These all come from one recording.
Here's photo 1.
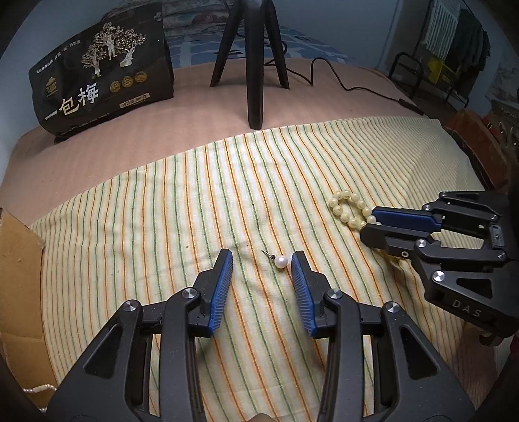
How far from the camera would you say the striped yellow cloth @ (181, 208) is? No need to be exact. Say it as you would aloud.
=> Five inches
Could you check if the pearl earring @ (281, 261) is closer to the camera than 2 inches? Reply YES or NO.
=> NO
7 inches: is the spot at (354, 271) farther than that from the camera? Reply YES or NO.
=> NO
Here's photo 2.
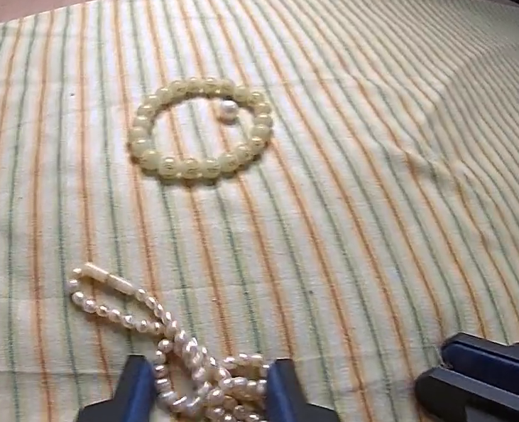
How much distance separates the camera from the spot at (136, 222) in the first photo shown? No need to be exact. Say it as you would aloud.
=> Five inches
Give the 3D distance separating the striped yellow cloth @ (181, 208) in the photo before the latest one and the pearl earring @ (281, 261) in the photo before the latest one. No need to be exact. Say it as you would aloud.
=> Three inches
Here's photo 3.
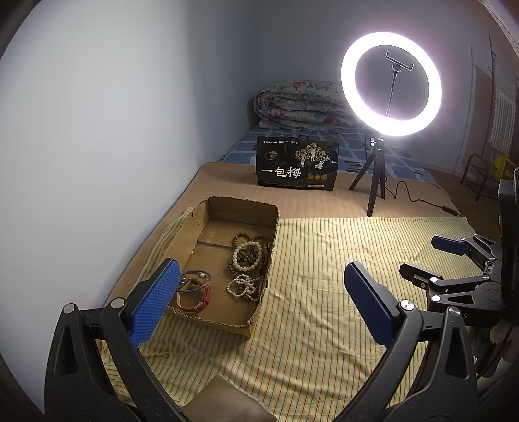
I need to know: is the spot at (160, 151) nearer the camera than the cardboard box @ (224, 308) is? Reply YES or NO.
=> NO
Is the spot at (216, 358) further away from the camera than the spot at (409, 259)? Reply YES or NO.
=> NO
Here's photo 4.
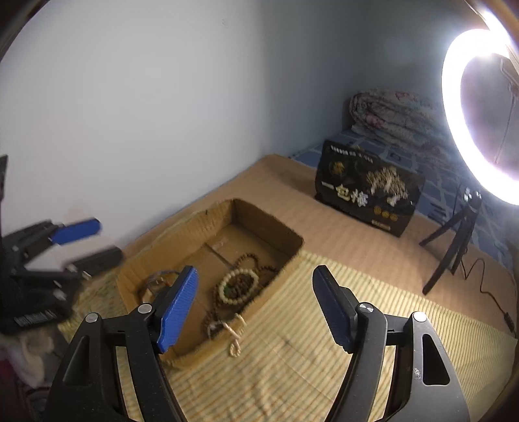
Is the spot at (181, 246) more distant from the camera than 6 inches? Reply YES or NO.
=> YES
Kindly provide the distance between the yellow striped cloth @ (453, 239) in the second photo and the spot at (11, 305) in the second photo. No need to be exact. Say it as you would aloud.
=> Six inches
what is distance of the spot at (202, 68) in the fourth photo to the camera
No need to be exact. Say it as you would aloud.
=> Thirteen inches
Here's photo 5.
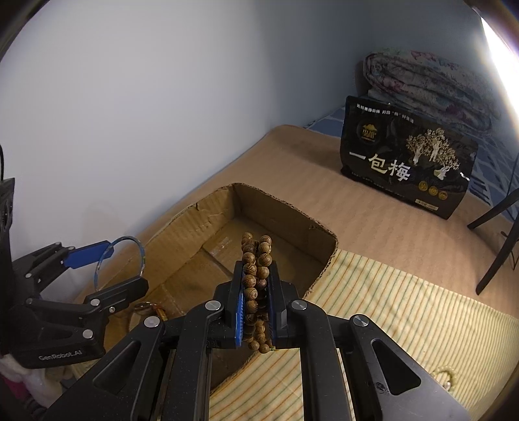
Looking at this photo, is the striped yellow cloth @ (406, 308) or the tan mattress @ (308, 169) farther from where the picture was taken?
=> The tan mattress
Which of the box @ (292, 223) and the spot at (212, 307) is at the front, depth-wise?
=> The spot at (212, 307)
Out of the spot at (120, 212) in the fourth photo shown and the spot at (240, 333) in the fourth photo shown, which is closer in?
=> The spot at (240, 333) in the fourth photo shown
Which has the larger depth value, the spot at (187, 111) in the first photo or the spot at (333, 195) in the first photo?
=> The spot at (187, 111) in the first photo
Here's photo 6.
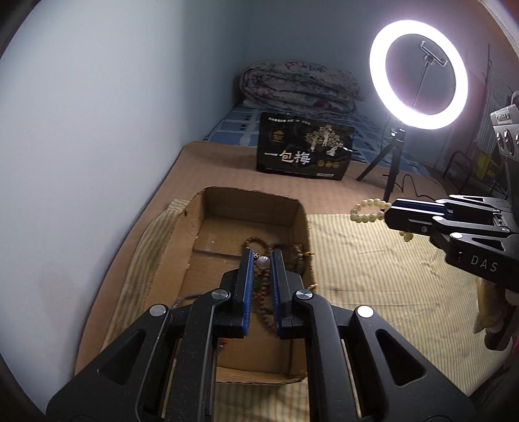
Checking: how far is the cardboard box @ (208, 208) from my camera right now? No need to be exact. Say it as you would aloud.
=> Thirteen inches
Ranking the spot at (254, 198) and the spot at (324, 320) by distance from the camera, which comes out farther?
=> The spot at (254, 198)
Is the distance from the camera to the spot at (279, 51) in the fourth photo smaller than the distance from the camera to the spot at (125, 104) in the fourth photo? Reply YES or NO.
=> NO
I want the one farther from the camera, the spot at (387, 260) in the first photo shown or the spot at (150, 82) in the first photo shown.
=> The spot at (150, 82) in the first photo shown
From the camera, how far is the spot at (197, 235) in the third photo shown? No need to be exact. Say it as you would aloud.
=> Sixteen inches
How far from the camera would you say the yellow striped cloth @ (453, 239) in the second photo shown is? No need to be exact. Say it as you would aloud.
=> Six inches
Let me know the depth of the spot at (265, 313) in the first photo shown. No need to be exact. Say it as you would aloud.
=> Four inches
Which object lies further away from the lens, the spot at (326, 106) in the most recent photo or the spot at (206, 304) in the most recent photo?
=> The spot at (326, 106) in the most recent photo
